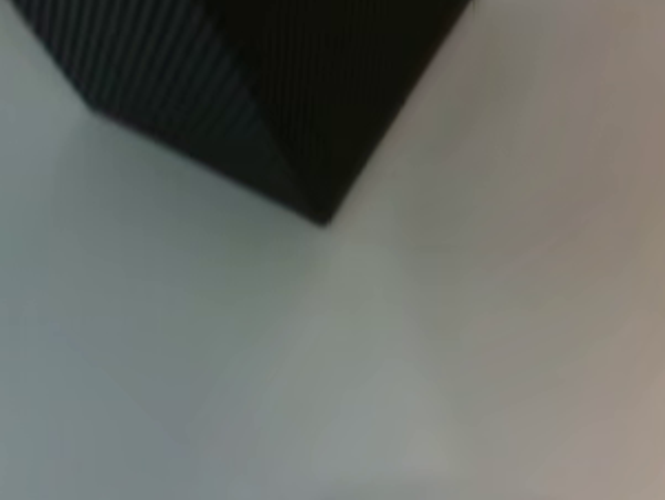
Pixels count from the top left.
Of the two, the spot at (x=484, y=452) and the spot at (x=36, y=175), which is closest to the camera? the spot at (x=484, y=452)
How much distance separates the camera from the spot at (x=118, y=293) (mm)? about 304 millimeters
Where along the depth axis is the spot at (x=544, y=390), counting from the camera (mm)? about 276 millimeters
Where along the depth axis is the spot at (x=513, y=96), counting from the camera (mm)? about 303 millimeters
What's the distance from my viewpoint to the spot at (x=180, y=133) (mm)? about 290 millimeters
Less than 400 millimeters between the lens and the spot at (x=197, y=344)? yes
How far would I have to move to get from the spot at (x=513, y=96) to the spot at (x=180, y=133) in a straight line (mm)? about 75 millimeters
